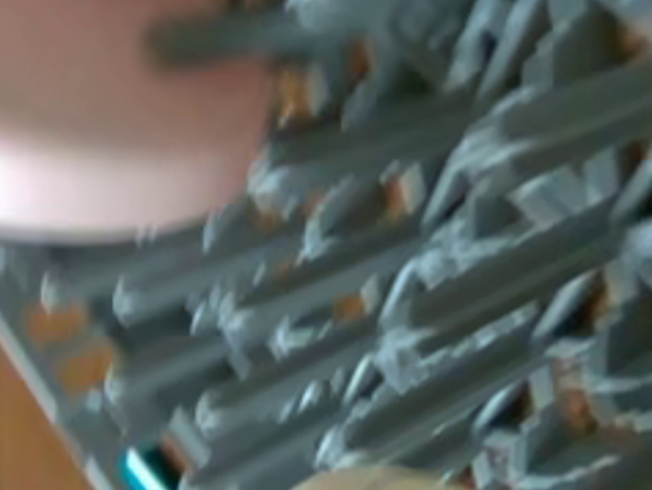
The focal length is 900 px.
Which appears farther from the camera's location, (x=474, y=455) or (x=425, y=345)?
(x=474, y=455)

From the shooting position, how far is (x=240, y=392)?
0.962ft

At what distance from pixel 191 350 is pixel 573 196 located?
183 millimetres

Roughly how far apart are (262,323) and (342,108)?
3.44 inches

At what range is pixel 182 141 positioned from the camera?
0.23 m

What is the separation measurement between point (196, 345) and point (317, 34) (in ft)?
0.50

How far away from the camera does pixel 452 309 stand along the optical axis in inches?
7.65

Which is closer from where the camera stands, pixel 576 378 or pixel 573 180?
pixel 573 180

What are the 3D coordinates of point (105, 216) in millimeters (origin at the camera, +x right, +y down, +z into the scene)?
(-51, -6, 212)

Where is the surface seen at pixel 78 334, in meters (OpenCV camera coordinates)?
(-0.114, 0.042, 0.420)

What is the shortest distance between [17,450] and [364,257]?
827 mm

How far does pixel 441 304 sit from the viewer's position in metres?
0.20

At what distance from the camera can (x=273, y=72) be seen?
0.28 metres

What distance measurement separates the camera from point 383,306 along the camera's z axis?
0.32m

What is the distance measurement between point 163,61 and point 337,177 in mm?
58

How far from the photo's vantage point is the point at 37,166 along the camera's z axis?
19.6cm

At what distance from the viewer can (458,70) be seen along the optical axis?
0.25m

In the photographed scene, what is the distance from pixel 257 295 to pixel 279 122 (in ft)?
0.19

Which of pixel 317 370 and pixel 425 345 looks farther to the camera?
pixel 317 370

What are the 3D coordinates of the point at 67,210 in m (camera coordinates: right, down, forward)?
(-0.058, -0.007, 0.205)

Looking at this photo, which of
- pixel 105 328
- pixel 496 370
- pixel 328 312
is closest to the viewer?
pixel 496 370

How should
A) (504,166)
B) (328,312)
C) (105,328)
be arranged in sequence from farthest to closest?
(105,328) > (328,312) > (504,166)

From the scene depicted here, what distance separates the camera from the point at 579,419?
27.6 centimetres
